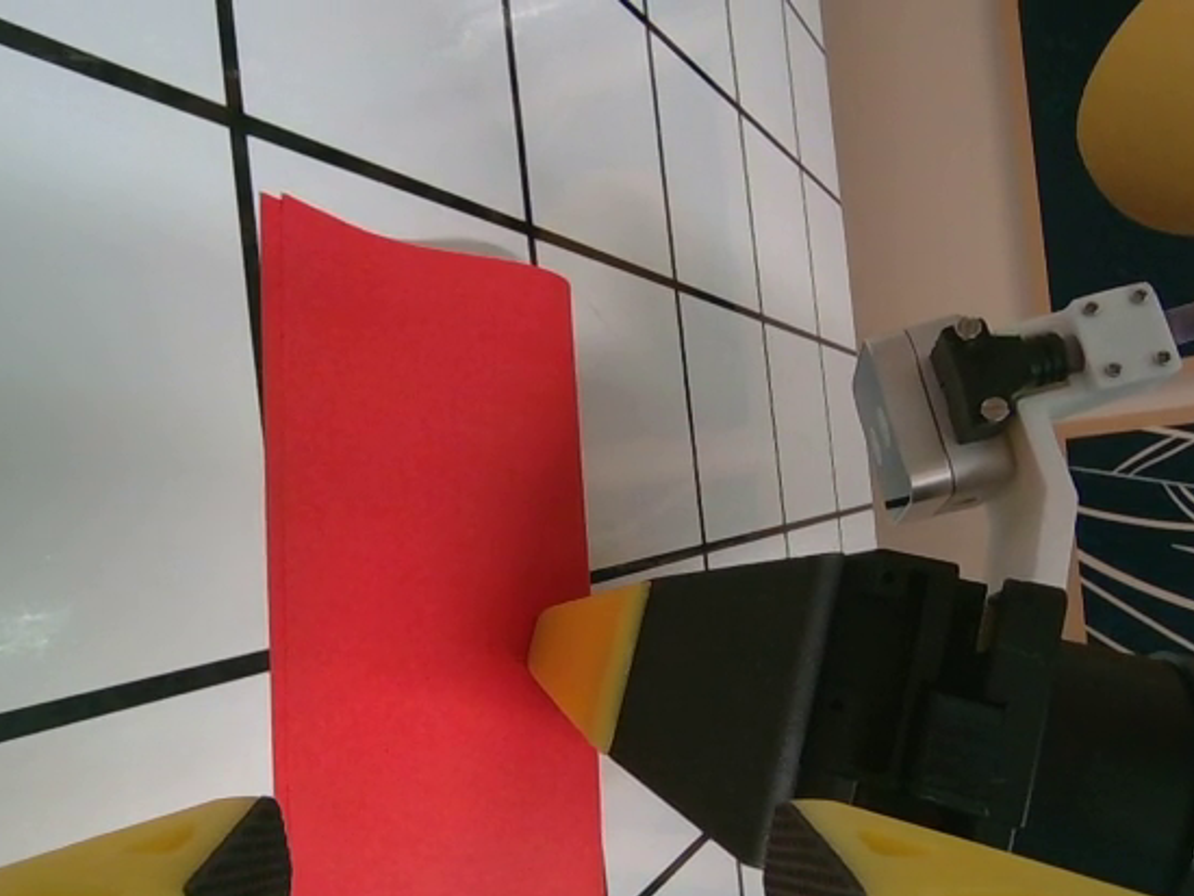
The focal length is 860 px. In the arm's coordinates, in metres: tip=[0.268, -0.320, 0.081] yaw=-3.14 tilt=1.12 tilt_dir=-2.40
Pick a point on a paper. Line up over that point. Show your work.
Paper: pixel (422, 610)
Where the gripper would land: (140, 793)
Offset right in the picture ~ 0.064 m
Offset up in the picture ~ 0.034 m
Picture right, in the arm's axes = (cos(yaw), sin(yaw)) = (cos(-3.14), sin(-3.14)) = (-1.000, -0.002)
Picture up, in the arm's axes = (-sin(yaw), cos(yaw)) = (0.002, -1.000)
Move = offset right * picture right + offset up * picture up = 0.064 * (-1.000, -0.002) + 0.034 * (0.002, -1.000) = (-0.064, -0.034) m
Goal = tip + move = (0.268, -0.320) + (-0.064, -0.034) = (0.204, -0.354) m
Distance to move = sqrt((-0.064)**2 + (-0.034)**2) = 0.072 m
Lined up to begin with (within 0.02 m)? 0.072 >= 0.02, so no
